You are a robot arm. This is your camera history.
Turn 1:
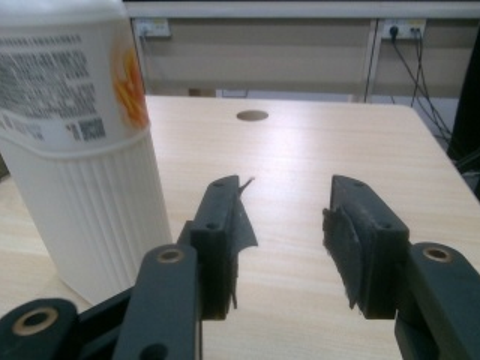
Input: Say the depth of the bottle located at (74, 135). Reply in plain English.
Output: Close to 14.3 centimetres.
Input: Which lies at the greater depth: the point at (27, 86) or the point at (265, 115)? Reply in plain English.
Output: Probably the point at (265, 115).
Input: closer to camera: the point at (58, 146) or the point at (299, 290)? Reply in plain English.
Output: It's the point at (58, 146).
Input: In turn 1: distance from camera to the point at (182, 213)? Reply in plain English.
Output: Somewhere near 30.0 centimetres.
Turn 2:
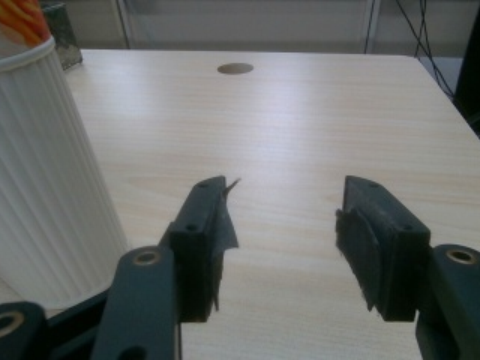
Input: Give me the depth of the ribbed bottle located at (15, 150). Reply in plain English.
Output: That's 12.0 centimetres.
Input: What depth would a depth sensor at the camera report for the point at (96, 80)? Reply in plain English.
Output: 43.0 centimetres.
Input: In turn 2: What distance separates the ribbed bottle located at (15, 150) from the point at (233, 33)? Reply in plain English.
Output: Approximately 159.8 centimetres.
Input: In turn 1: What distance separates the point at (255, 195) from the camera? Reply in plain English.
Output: I'd estimate 32.3 centimetres.
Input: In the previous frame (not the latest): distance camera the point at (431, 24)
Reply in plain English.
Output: It's 137.8 centimetres away.
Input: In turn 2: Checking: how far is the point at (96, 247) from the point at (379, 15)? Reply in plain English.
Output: It's about 160.4 centimetres.
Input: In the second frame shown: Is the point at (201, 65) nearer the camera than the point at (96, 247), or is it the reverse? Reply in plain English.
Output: Pretty sure it's the point at (96, 247).
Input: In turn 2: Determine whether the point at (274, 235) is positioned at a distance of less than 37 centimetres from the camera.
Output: yep
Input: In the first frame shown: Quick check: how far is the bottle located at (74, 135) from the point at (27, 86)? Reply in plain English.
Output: Close to 2.5 centimetres.
